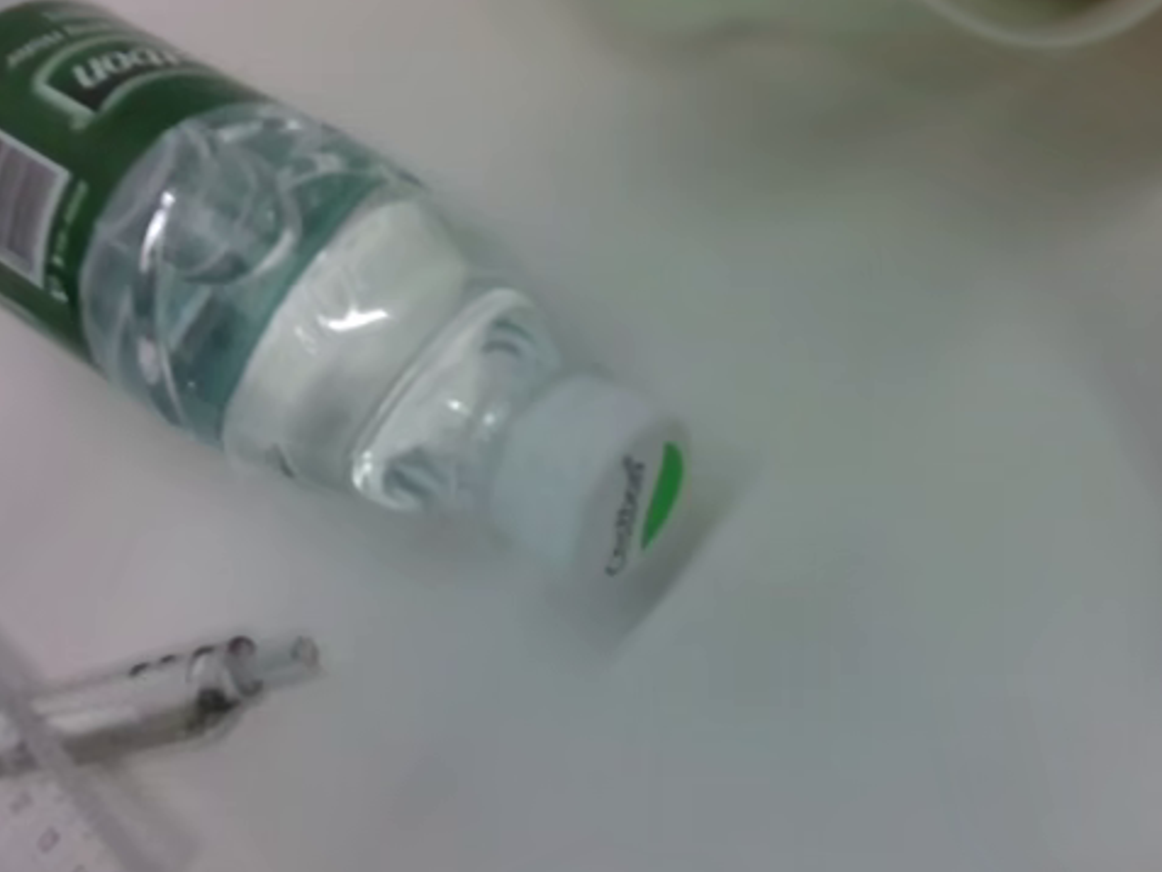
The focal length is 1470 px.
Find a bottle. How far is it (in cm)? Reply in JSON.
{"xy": [247, 271], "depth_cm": 23.7}
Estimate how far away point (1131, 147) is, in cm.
28.1
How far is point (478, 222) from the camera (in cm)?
30.3
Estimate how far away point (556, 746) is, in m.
0.254
